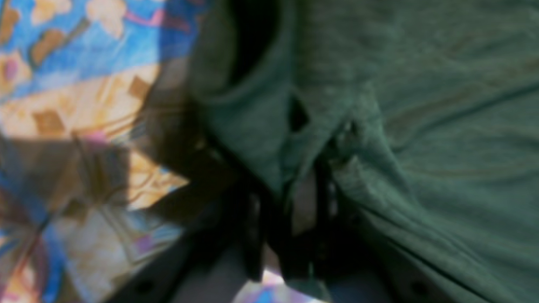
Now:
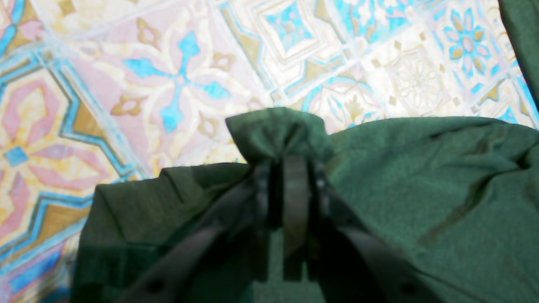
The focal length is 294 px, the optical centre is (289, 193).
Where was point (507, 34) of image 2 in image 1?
out of view
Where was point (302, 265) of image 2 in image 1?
on the gripper
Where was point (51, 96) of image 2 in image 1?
out of view
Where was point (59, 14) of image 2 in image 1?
out of view
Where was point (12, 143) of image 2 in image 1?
out of view
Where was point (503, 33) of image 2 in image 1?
out of view
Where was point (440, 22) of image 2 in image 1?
out of view
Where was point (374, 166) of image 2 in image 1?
out of view
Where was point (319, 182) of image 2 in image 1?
on the gripper
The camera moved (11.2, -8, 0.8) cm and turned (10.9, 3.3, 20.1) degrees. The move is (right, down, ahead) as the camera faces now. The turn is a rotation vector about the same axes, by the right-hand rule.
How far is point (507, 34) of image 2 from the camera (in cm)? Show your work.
Match in image 1: out of view, so can't triangulate
Estimated depth ≈ 32.4 cm
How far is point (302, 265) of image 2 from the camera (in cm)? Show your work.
Match in image 1: it moves with the camera, so can't triangulate
Estimated depth ≈ 9.9 cm
